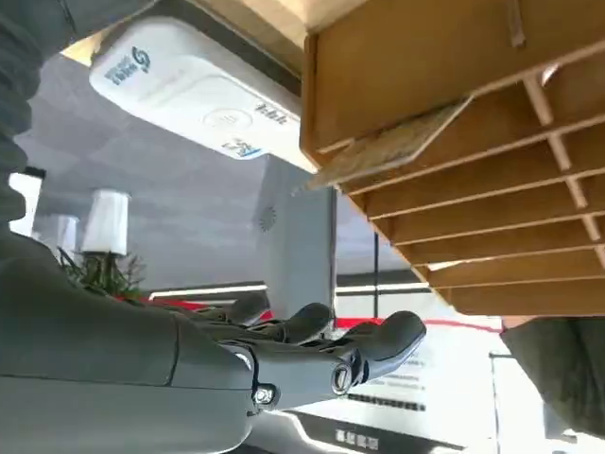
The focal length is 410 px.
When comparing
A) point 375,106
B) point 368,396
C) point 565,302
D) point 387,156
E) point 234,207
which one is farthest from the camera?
point 368,396

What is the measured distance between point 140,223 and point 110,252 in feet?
2.78

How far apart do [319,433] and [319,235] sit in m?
4.33

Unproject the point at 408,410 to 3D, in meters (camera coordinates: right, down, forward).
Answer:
(1.173, 2.021, 4.495)

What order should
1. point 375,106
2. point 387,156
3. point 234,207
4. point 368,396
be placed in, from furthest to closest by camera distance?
point 368,396 → point 234,207 → point 375,106 → point 387,156

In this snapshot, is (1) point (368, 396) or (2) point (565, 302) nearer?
(2) point (565, 302)

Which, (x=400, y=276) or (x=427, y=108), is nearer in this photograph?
(x=427, y=108)

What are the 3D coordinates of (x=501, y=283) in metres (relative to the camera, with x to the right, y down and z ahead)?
(0.116, 0.033, 0.238)

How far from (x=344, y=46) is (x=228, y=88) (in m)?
0.06

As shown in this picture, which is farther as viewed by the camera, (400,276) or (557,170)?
(400,276)

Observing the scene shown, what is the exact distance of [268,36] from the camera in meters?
0.22

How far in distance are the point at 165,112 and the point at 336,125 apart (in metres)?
0.11

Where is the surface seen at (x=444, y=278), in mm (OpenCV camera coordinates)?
(90, 33, 260)

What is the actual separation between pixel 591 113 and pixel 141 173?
2513 millimetres

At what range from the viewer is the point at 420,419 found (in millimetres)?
4398

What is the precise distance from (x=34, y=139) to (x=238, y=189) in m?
1.13

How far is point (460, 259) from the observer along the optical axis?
0.23 meters

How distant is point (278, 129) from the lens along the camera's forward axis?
258 mm

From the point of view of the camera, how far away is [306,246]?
1.41 m

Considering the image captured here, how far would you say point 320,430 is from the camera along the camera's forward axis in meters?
5.00

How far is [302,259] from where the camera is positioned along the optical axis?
4.553 ft

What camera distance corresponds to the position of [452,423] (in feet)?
13.83

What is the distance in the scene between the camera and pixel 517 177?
0.18 meters
